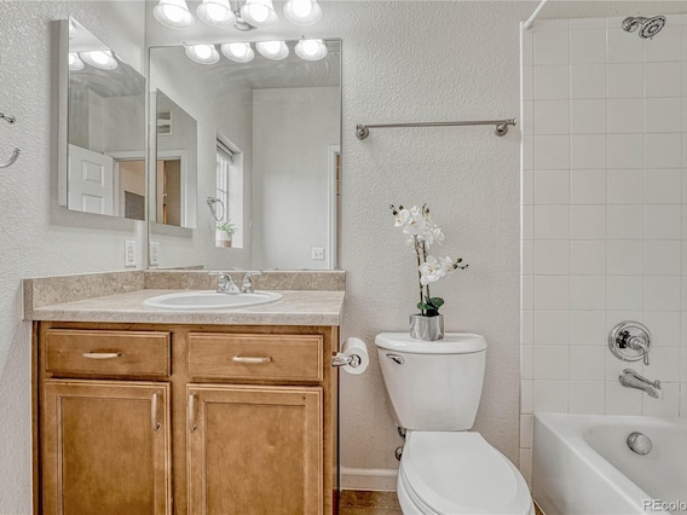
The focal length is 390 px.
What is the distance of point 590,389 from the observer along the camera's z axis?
164 cm

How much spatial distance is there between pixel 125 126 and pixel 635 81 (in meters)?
2.11

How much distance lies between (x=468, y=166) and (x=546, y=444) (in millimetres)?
1175

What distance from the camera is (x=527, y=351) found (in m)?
1.67

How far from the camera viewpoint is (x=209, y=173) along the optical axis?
1776 millimetres

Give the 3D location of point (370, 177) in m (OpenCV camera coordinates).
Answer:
(0.12, -0.36, 1.72)

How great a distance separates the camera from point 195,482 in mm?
1142

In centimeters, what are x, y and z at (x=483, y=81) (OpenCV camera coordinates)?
(60, -76, 169)

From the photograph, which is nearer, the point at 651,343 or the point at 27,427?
the point at 27,427

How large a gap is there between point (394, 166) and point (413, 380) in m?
0.90

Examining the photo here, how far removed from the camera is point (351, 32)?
68.1 inches

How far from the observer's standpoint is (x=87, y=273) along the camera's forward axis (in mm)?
1401

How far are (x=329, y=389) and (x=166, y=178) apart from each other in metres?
1.28

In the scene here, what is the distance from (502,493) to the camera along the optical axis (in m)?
1.05

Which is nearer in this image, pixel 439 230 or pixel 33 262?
pixel 33 262

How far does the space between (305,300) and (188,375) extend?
479mm

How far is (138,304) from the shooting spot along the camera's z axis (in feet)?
4.29

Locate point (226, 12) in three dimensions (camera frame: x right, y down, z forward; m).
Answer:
(-0.49, -1.02, 1.61)

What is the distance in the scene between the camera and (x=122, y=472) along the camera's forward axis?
1.16 m

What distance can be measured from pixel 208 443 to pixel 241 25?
1.66 metres

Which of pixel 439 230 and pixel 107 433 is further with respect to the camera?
pixel 439 230
